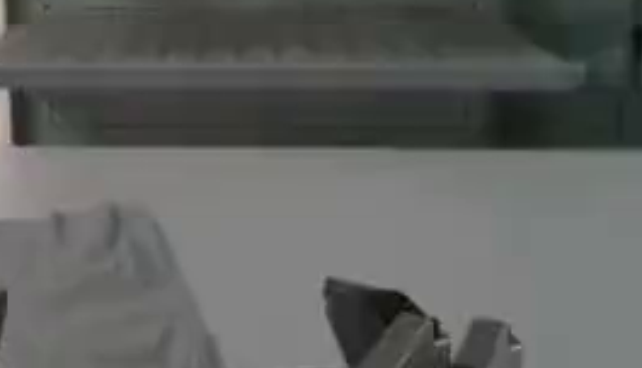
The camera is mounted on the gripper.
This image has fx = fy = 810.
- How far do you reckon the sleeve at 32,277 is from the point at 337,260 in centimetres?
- about 17.8 cm
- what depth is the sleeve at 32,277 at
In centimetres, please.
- about 44.1 cm
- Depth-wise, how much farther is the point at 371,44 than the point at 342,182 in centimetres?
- about 68.1 cm
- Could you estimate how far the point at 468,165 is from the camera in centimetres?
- about 64.1 cm
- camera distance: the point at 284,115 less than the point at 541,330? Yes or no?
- no
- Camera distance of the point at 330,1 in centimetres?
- about 151.0 cm
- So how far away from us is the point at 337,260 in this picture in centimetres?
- about 48.6 cm
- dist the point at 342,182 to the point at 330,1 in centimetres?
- about 97.4 cm
